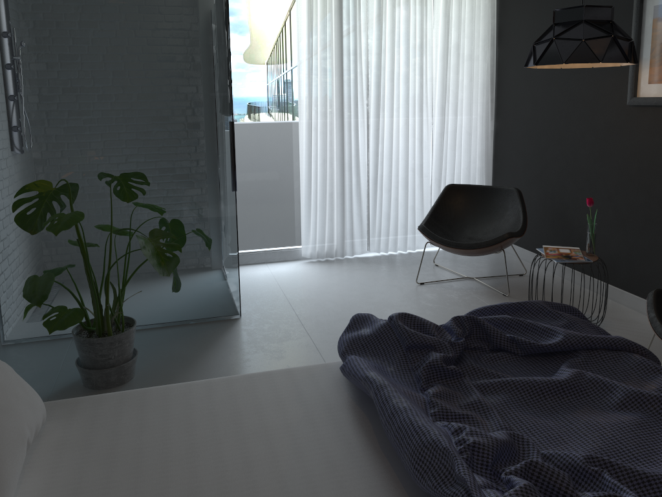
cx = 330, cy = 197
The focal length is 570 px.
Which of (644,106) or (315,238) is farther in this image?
(315,238)

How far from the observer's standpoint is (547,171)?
457 centimetres

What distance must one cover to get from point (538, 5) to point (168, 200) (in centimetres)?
325

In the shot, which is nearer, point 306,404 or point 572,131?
point 306,404

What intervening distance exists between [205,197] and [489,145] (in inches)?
113

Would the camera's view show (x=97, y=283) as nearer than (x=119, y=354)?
No

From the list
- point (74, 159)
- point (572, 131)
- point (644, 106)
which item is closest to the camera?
point (74, 159)

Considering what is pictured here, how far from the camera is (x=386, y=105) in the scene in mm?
4994

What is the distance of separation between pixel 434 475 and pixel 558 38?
2.59m

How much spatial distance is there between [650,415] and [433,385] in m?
0.59

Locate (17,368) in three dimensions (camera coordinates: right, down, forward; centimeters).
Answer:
(-168, 92, 306)

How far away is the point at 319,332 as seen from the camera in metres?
3.48

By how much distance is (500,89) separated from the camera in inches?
203

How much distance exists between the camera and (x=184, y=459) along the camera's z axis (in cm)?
156

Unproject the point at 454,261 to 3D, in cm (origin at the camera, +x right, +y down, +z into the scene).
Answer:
(107, 55, 495)

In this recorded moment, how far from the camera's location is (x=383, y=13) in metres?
4.84

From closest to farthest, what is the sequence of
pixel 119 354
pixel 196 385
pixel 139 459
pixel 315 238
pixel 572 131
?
1. pixel 139 459
2. pixel 196 385
3. pixel 119 354
4. pixel 572 131
5. pixel 315 238

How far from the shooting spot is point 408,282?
4392 millimetres

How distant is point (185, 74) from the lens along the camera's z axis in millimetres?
3395

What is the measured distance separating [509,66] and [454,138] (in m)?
0.77

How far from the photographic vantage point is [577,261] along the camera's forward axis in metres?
3.35

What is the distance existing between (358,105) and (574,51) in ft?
7.04

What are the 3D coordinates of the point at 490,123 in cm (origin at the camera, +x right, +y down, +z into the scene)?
(147, -68, 526)
